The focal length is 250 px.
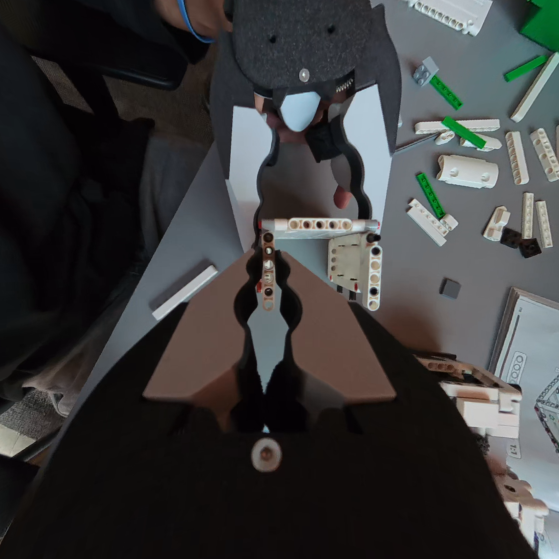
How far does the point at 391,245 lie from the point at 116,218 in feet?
1.087

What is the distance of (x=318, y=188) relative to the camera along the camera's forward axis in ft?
0.835

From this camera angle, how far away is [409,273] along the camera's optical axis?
258 mm

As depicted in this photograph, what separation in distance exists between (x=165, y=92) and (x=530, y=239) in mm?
1209

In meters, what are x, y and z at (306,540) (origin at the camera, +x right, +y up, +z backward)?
(0.004, -0.041, -0.040)

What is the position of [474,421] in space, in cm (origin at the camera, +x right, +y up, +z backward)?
(12.8, -9.3, -17.2)

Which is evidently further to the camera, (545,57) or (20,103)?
(545,57)

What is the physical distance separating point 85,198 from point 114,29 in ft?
0.631

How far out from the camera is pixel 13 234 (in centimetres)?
22.5

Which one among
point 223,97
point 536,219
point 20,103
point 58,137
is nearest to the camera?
point 223,97

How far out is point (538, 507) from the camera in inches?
6.10

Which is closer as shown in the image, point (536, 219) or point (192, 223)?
point (192, 223)

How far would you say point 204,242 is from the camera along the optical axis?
0.793 ft

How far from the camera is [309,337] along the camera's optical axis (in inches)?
3.18

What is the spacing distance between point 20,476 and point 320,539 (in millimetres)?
395

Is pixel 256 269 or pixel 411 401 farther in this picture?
pixel 256 269

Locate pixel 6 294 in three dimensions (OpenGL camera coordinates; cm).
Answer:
(-25.1, -1.3, -22.4)

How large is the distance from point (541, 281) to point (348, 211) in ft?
0.694

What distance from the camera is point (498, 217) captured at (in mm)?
263

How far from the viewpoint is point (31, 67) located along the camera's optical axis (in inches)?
8.66

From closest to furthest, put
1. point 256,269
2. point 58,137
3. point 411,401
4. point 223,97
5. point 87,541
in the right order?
1. point 87,541
2. point 411,401
3. point 256,269
4. point 223,97
5. point 58,137

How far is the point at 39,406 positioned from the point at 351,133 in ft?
4.230

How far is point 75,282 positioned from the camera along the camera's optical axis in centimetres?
29.1
